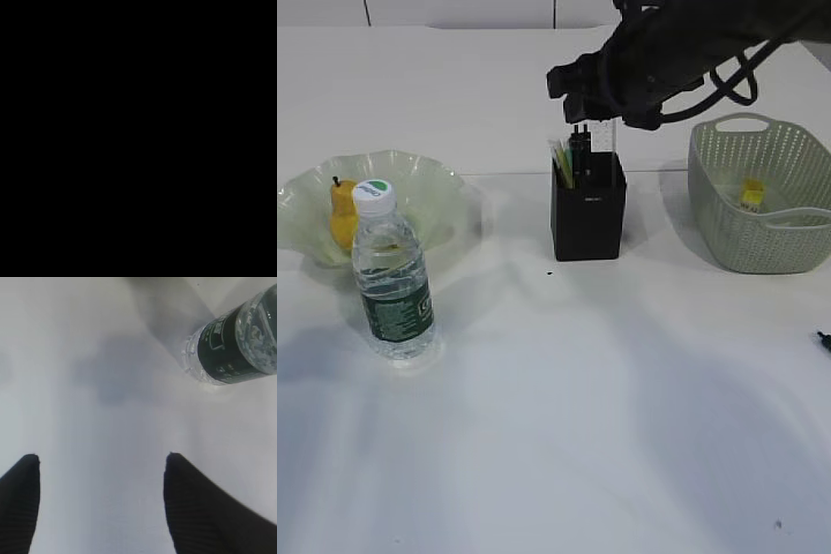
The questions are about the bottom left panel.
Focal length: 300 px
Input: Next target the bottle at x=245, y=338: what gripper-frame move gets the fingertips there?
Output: Right by 92 mm / up by 37 mm / forward by 96 mm.
